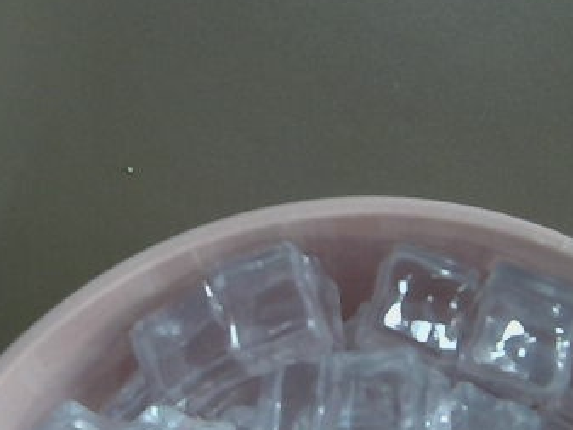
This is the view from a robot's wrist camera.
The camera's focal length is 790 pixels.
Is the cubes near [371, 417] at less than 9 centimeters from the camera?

Nope

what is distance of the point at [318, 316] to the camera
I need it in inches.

7 inches

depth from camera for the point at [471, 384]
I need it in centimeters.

19 centimeters

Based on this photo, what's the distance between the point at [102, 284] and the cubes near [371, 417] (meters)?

0.07 meters

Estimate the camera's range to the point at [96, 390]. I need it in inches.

8 inches

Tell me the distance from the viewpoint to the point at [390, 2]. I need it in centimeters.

25 centimeters

